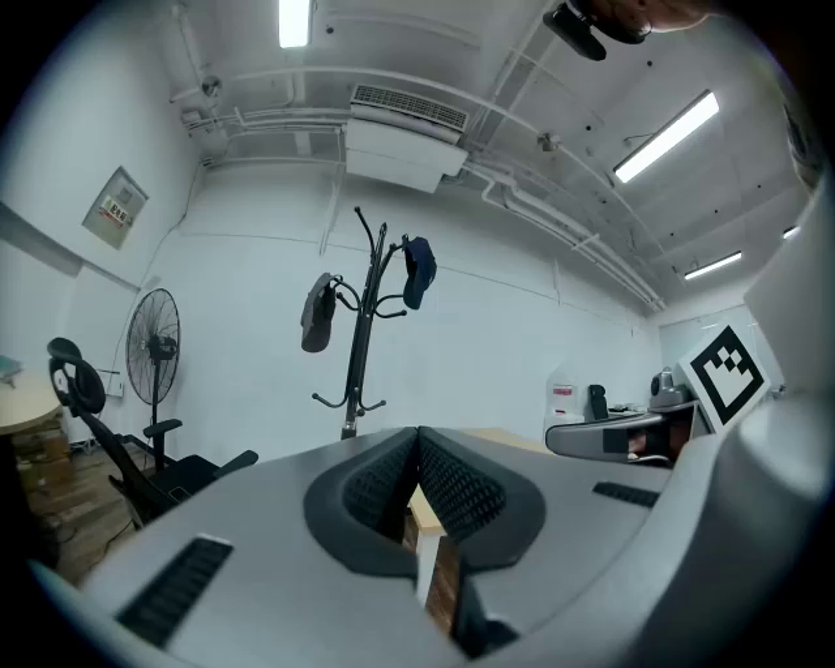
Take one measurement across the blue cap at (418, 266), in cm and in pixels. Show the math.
Actual size ≈ 25.5 cm
Edges: (418, 237), (420, 304)
Size in the image = √((420 - 418)² + (304 - 237)²) = 67 px
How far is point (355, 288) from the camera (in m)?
1.547
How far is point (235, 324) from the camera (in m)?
1.265
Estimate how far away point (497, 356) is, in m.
1.721
